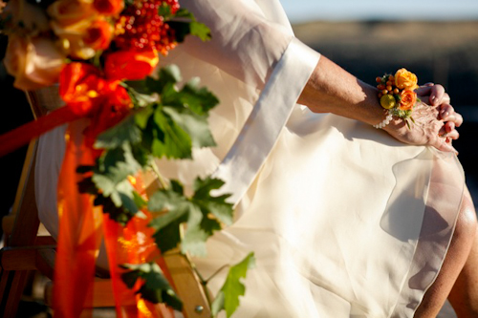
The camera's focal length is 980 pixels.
Operator: What's the z-distance of the maple-shaped leaf seen at (177, 223) from the camera?
Robot: Roughly 4.9 ft.
Operator: What does the floral arrangement seen at (398, 94) measure lengthwise?
Robot: Roughly 0.4 ft.
Operator: Does the width of the floral arrangement seen at (398, 94) exceed 0.1 ft?
Robot: Yep.
Operator: From this vantage point, how far off is the floral arrangement seen at (398, 94)?
Robot: Roughly 6.4 ft.
